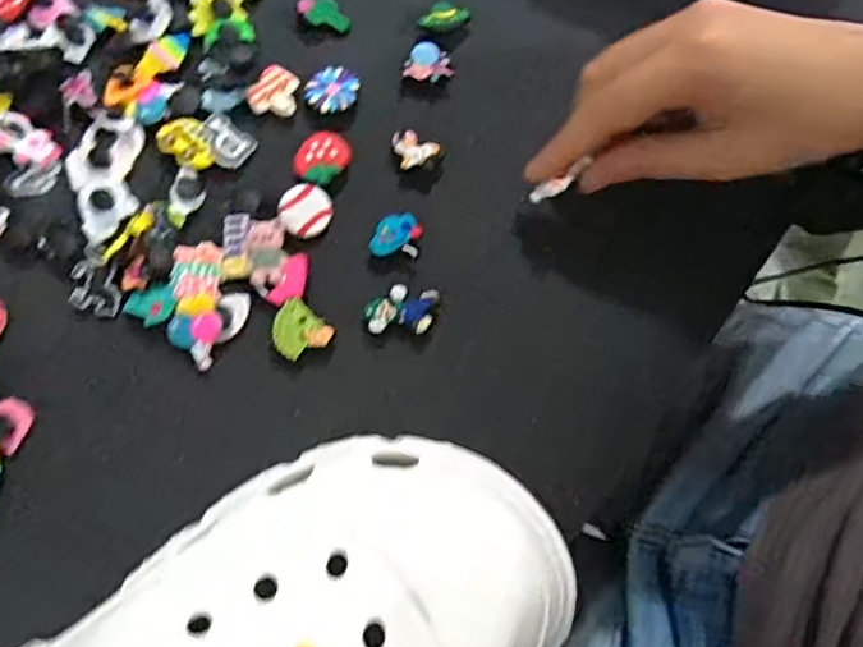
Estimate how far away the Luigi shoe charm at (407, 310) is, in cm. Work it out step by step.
Endpoints: (365, 310), (438, 310)
Physical size: about 3.2 cm
Size in the image = 438 - 365 = 73 px
Focal length: about 720 px
Distance = focal length * physical size / size in the image = 720 * 3.2 / 73 = 31.6 cm
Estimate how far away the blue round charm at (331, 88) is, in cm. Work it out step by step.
Endpoints: (303, 90), (359, 90)
Physical size: about 2.7 cm
Size in the image = 359 - 303 = 56 px
Distance = focal length * physical size / size in the image = 720 * 2.7 / 56 = 34.7 cm
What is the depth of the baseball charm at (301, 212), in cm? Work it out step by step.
Endpoints: (305, 182), (305, 241)
Physical size: about 2.7 cm
Size in the image = 241 - 182 = 59 px
Distance = focal length * physical size / size in the image = 720 * 2.7 / 59 = 32.9 cm
